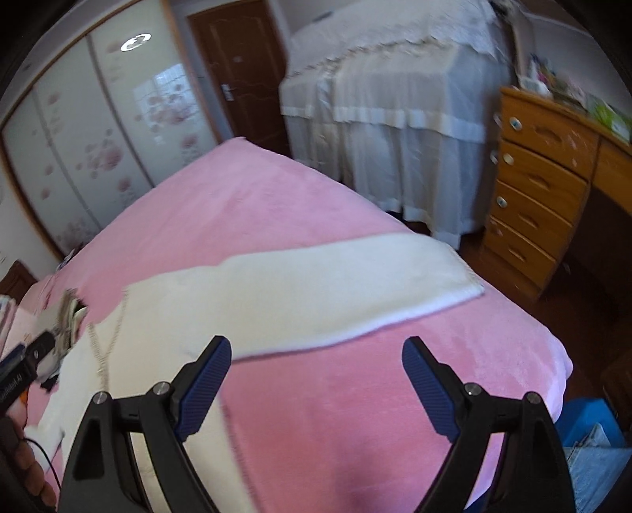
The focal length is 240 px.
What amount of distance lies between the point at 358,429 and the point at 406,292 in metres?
0.17

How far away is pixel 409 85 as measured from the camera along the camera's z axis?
58.5 cm

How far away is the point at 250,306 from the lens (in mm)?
332

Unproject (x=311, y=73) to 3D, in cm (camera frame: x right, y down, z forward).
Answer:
(-3.1, -115.3, 105.6)

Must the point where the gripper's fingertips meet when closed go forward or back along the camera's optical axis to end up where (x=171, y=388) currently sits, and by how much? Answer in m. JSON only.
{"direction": "back", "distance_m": 0.062}

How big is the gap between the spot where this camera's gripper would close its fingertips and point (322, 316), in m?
0.16

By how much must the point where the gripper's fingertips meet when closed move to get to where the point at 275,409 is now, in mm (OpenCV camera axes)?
(-46, 111, 98)

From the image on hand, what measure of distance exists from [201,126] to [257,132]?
90.3cm

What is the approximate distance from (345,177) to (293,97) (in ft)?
2.48

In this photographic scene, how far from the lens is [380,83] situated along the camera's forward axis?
687 millimetres

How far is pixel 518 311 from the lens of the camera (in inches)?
8.60

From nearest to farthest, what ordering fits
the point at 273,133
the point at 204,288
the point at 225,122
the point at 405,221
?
the point at 204,288 < the point at 405,221 < the point at 225,122 < the point at 273,133

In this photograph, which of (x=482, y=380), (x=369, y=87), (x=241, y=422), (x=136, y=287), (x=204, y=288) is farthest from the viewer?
(x=369, y=87)

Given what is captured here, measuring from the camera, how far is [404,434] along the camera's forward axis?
173mm

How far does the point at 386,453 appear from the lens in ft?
0.55

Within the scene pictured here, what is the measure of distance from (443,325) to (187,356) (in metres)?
0.34

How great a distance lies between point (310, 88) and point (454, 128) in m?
0.91

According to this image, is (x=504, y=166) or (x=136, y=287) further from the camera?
(x=504, y=166)

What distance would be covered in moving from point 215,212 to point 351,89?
0.79 metres

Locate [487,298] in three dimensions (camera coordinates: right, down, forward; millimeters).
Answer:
(212, 33, 245)

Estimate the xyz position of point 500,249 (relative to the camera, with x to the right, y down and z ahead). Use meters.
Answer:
(0.709, -0.084, 0.732)

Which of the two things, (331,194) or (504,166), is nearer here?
(331,194)

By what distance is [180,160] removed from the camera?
1.70 metres

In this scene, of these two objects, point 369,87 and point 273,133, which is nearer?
point 369,87

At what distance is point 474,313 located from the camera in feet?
0.78

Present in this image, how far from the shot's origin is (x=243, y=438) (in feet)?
0.69

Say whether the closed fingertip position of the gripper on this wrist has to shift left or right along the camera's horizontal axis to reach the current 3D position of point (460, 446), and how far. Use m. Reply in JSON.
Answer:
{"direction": "right", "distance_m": 0.040}
